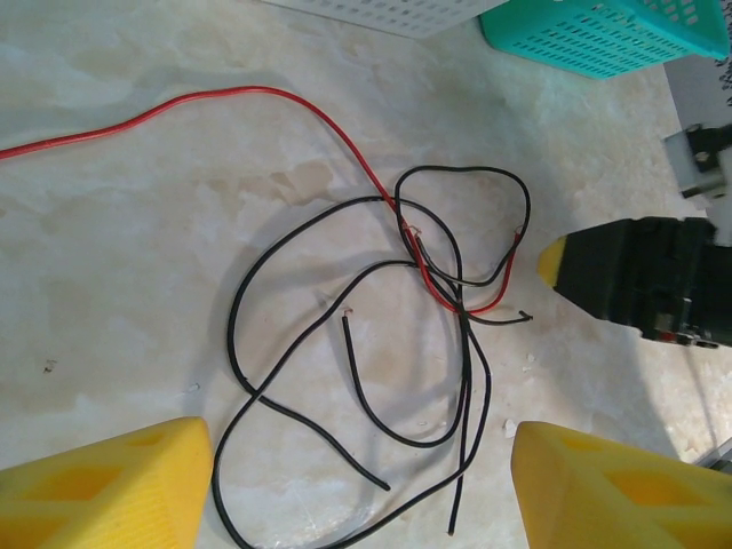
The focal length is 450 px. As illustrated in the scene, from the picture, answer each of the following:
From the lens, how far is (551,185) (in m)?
0.401

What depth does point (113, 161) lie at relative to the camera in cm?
20.8

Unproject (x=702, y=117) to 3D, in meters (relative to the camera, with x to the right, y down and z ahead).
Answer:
(0.491, -0.230, 0.634)

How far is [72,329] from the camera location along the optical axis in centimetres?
18.6

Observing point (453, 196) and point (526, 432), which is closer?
point (526, 432)

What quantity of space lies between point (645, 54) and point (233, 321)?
0.442m

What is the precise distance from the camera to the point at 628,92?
530 millimetres

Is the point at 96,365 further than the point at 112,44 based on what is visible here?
No

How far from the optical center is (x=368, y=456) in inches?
9.75

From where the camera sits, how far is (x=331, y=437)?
23.5 cm

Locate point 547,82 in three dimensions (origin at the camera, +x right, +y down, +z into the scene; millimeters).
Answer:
(184, -190, 434)

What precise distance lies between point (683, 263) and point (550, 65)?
0.955 feet

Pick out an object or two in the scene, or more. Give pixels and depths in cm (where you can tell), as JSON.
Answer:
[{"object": "red cable", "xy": [263, 89]}, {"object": "table", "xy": [138, 229], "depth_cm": 20.8}]

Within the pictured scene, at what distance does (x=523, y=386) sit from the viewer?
32.6cm

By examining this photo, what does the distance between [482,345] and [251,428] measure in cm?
16.9

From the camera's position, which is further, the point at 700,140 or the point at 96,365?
the point at 700,140

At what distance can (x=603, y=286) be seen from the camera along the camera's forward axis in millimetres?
257

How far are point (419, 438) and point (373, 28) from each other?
276mm
